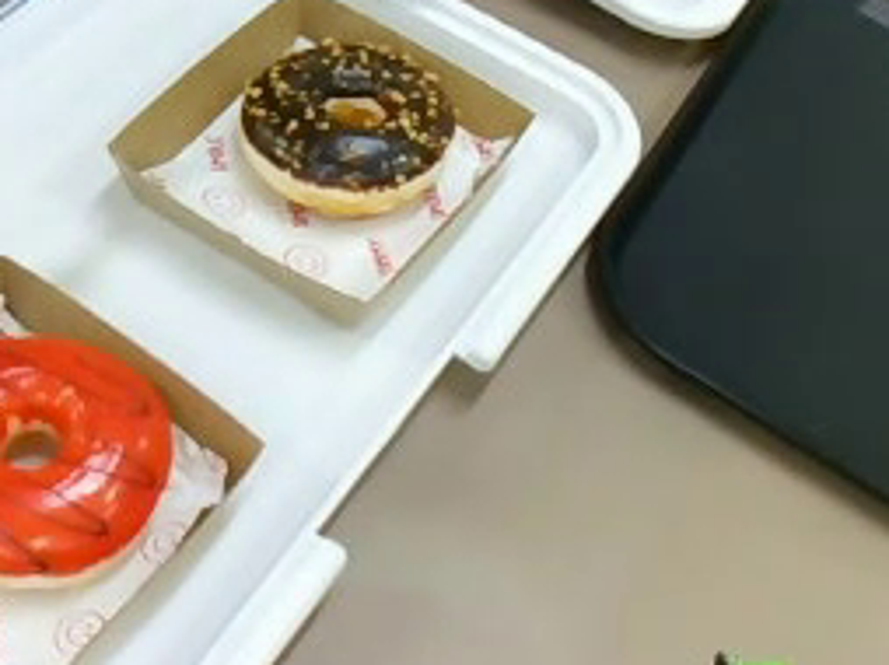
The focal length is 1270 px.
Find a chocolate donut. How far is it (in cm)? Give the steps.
Pixel: (344, 120)
Edge pixels: (243, 129), (453, 129)
Size in the image = 453 - 243 = 210 px
Real size ≈ 9.2 cm
Distance from the camera = focal length × real size / size in the image = 1270 × 9.2 / 210 = 55.6 cm
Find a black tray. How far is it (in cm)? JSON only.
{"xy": [873, 239], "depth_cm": 59.0}
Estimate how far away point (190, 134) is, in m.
0.551
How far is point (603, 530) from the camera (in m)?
0.477
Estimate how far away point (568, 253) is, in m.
0.526
